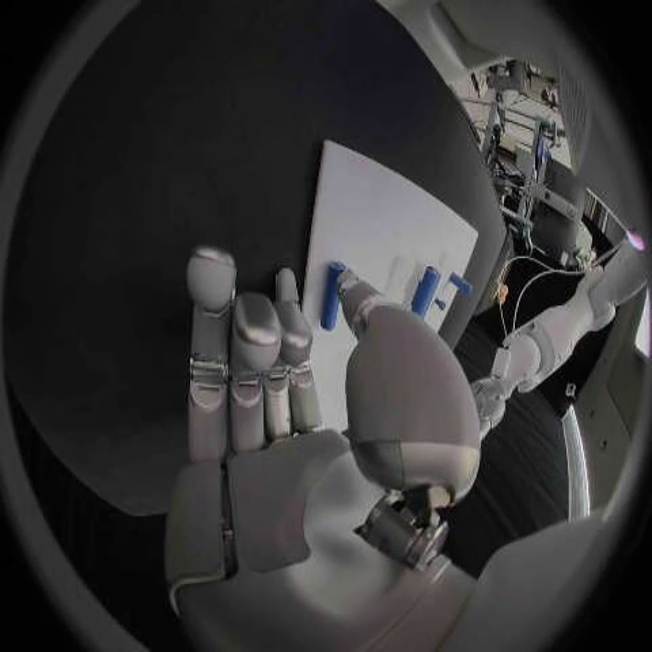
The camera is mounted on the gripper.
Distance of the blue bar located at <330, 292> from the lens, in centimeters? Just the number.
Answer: 15.6
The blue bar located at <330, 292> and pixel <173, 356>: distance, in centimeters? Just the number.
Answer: 14.3
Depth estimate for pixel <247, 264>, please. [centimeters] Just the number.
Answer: 12.4
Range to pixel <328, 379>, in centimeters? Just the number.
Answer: 23.4
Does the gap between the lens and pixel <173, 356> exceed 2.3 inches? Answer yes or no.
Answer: yes
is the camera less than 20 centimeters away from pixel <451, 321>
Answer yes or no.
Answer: no
